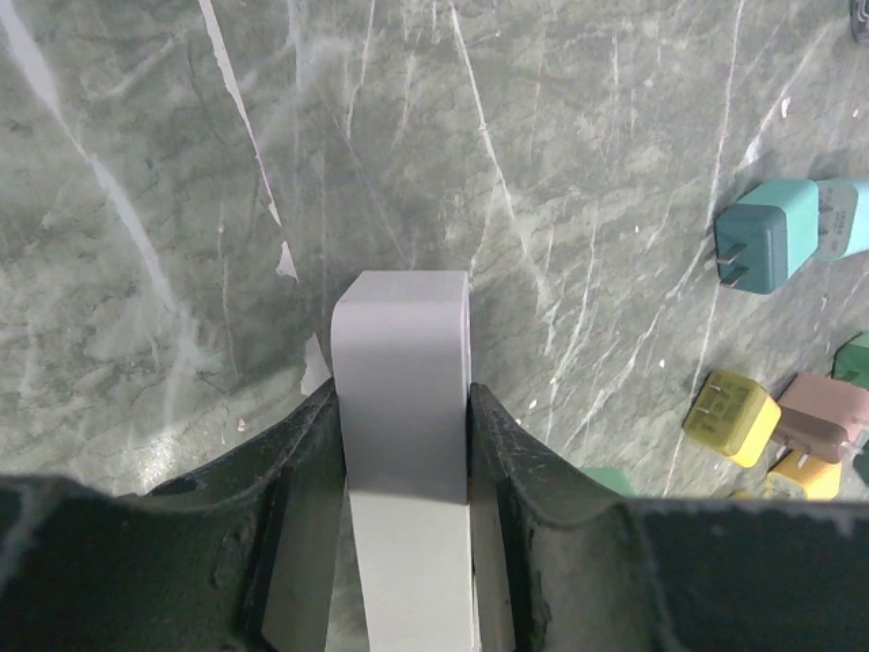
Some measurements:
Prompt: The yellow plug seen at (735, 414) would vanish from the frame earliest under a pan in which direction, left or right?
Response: left

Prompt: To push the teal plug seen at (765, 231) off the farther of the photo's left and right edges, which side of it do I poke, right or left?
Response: right

